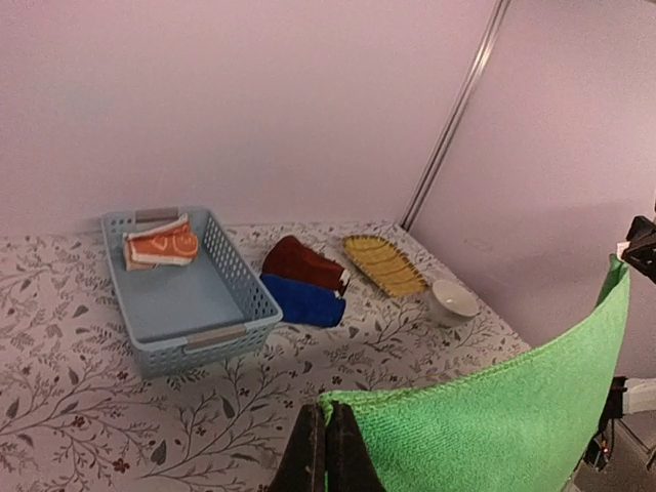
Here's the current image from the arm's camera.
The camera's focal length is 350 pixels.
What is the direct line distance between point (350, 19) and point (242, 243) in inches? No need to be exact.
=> 20
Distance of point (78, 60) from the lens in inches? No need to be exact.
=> 16
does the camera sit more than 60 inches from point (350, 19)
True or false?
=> false
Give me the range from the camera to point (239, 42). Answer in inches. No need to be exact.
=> 21
